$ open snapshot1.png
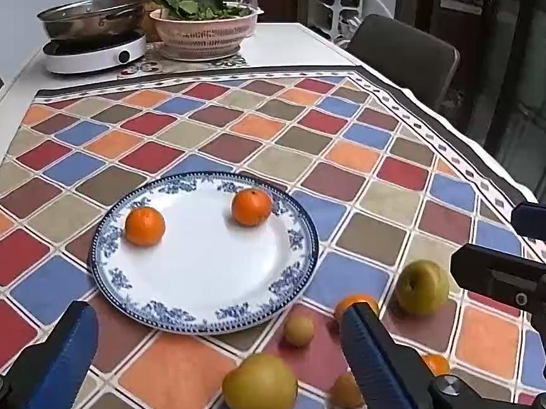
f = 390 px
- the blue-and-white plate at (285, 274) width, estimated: 22 centimeters
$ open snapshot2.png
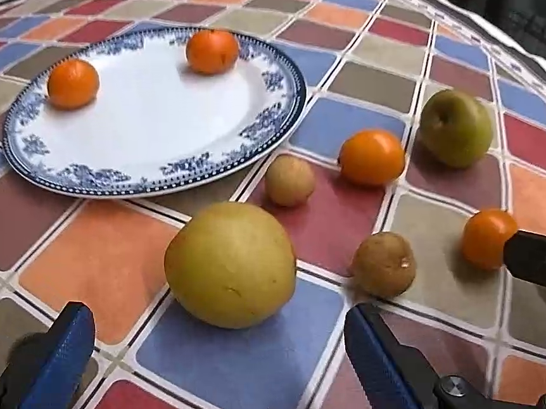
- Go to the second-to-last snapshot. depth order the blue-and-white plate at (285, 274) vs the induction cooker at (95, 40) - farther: the induction cooker
